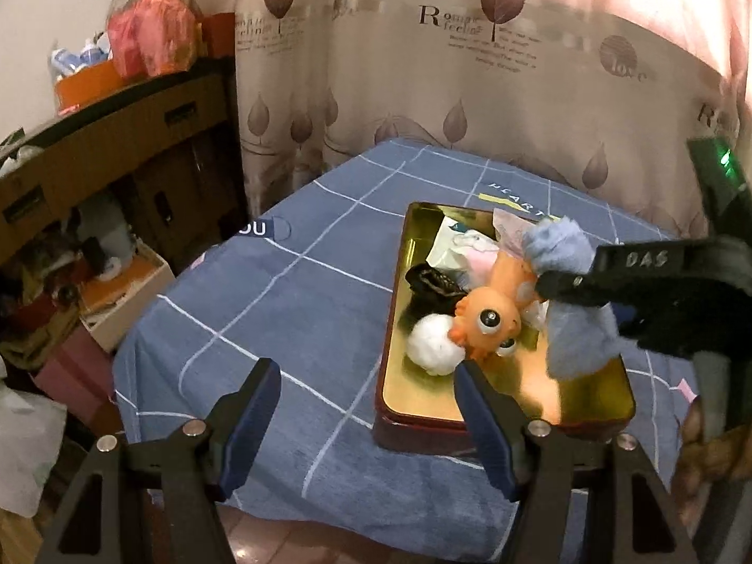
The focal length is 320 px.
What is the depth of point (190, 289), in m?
0.281
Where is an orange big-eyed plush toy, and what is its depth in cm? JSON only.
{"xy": [488, 320], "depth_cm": 20.3}
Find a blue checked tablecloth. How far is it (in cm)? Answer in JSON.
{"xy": [288, 307], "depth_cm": 27.5}
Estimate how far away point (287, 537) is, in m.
0.514
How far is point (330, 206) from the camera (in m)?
0.399
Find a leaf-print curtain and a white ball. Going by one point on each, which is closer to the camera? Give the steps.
Leaf-print curtain: pixel (425, 43), depth ≈ 48.2 cm
White ball: pixel (433, 346), depth ≈ 21.4 cm
Comparison: 21.4 < 48.2
Answer: white ball
